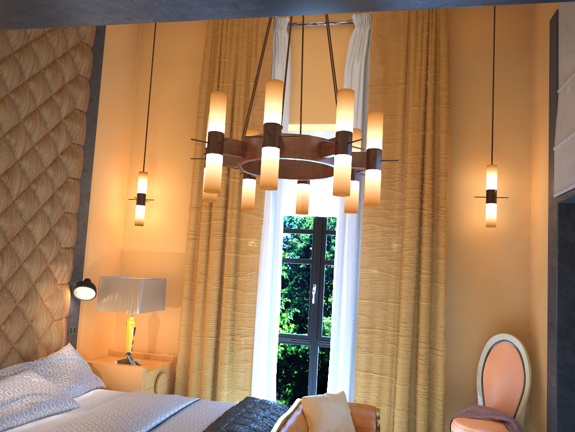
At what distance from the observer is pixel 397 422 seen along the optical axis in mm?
4214

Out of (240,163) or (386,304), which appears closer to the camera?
(240,163)

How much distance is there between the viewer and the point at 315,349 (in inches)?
192

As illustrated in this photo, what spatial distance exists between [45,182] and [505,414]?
13.0ft

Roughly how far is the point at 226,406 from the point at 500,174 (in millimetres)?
3070

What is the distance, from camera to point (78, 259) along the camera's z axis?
14.2 ft

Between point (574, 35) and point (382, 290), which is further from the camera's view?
point (382, 290)

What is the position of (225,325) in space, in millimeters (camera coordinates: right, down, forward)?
(-573, 912, 4599)

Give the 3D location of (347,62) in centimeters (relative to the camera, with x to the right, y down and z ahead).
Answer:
(58, -156, 475)

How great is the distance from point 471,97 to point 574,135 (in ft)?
4.78

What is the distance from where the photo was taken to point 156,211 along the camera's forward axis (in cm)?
509

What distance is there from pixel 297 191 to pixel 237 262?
159 cm

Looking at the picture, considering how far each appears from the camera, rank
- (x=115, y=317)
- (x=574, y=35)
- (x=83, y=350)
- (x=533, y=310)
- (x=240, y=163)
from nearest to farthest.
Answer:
(x=240, y=163)
(x=574, y=35)
(x=533, y=310)
(x=83, y=350)
(x=115, y=317)

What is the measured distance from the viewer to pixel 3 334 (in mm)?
3475

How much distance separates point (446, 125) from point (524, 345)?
6.44 ft

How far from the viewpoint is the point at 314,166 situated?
10.3 ft

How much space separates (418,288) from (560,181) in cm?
144

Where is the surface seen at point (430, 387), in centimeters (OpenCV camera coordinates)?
(123, 138, 427)

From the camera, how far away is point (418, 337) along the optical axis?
14.1ft

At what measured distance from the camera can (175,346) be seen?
4.90 metres

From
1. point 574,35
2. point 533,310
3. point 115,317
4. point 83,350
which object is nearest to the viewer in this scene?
point 574,35

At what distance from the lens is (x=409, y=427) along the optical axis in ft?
14.0

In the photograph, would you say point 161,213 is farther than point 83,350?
Yes
